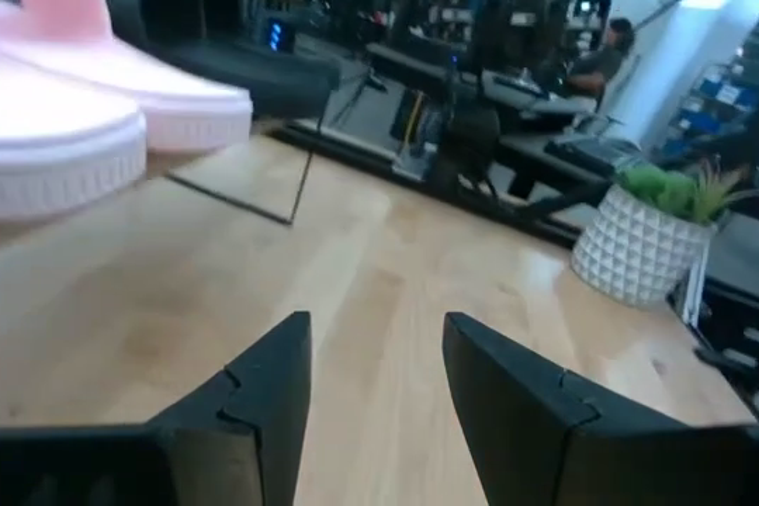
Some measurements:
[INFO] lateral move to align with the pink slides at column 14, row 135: Left: 4.0 inches
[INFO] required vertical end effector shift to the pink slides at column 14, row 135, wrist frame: Up: 1.7 inches
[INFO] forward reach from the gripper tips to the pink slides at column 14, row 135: 1.3 inches
